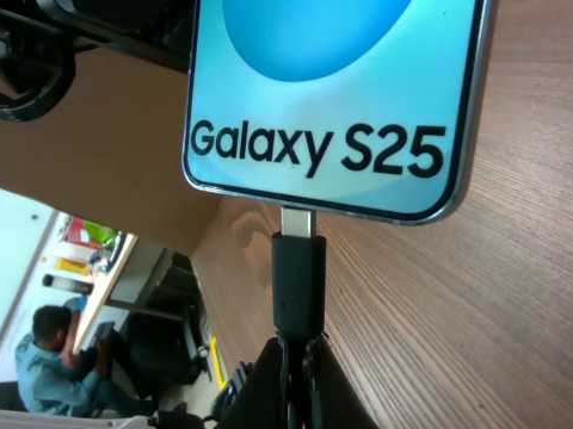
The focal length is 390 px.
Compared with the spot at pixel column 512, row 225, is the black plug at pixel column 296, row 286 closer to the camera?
Yes.
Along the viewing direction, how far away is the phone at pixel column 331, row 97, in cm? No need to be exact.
~8 cm.
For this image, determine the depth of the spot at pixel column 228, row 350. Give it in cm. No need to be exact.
~63 cm.
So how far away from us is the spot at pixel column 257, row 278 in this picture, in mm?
~632 mm.
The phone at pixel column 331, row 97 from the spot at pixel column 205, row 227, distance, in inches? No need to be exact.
~33 in.
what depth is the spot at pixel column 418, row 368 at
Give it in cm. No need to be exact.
~35 cm.
